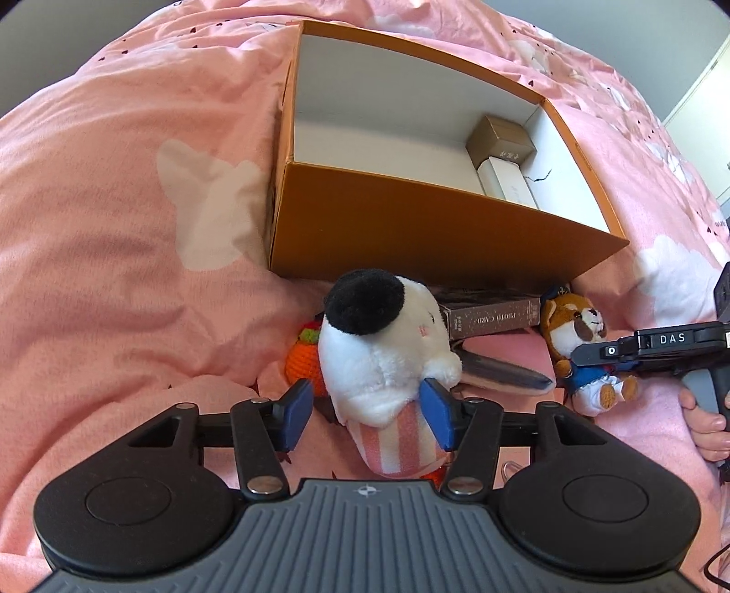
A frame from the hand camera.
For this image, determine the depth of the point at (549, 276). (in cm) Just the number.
28.9

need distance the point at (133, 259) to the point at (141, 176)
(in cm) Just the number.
5.6

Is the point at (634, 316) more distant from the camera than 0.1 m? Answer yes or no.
yes

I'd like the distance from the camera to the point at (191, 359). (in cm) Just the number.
17.0

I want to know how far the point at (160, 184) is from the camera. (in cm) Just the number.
18.0

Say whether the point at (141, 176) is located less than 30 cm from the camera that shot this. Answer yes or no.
yes

